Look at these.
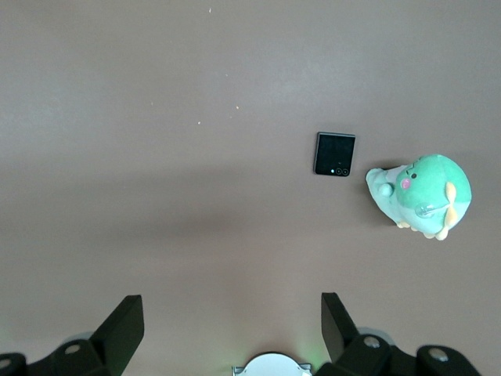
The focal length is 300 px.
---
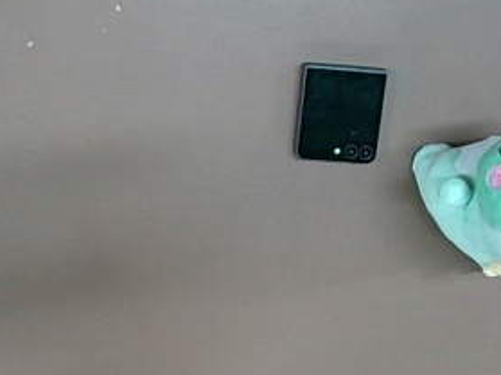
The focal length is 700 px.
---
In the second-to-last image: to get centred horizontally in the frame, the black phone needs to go left.
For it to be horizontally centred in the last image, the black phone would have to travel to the left.
